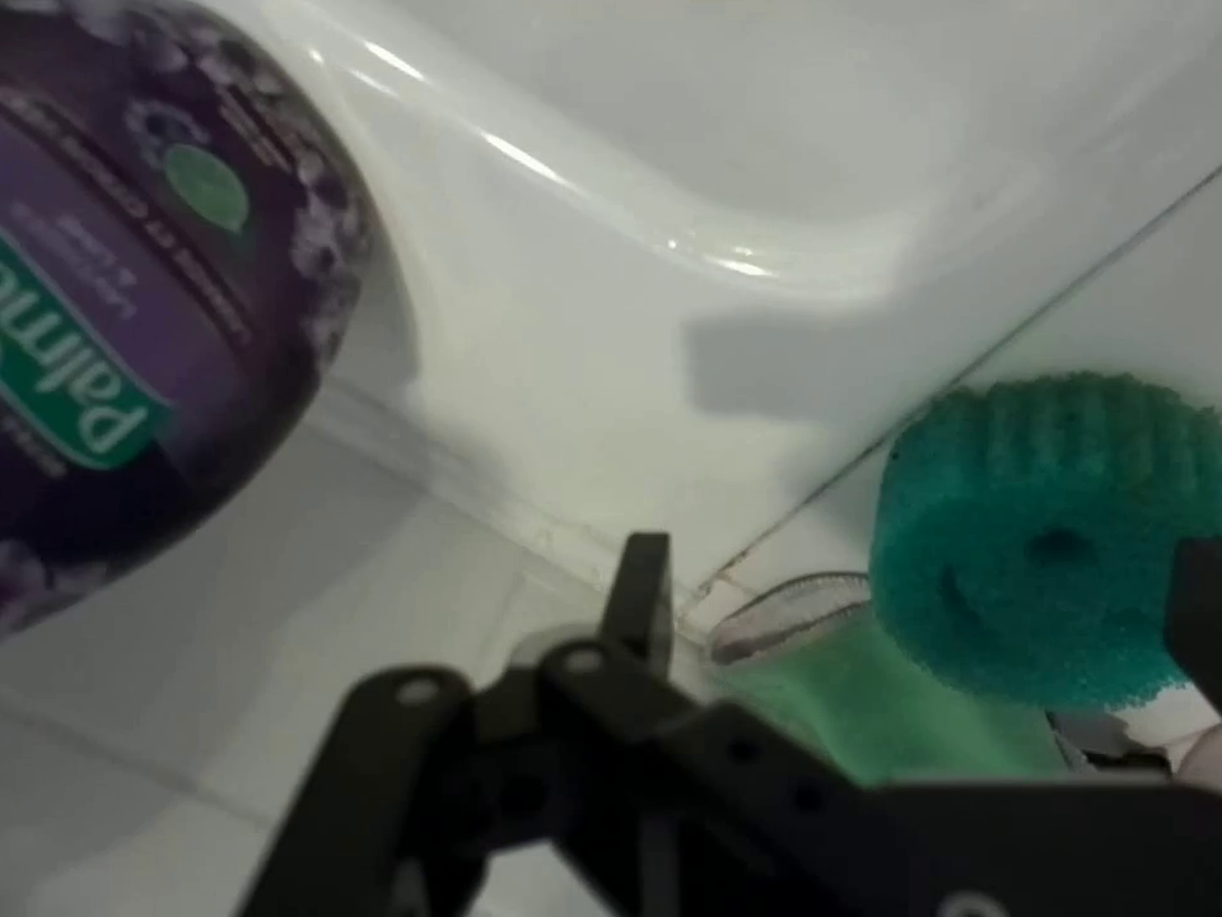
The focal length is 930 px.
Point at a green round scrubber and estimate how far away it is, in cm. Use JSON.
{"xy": [1059, 473], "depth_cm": 21.0}
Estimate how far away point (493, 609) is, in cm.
29.6
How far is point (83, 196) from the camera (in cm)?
18.0
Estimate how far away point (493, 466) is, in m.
0.302
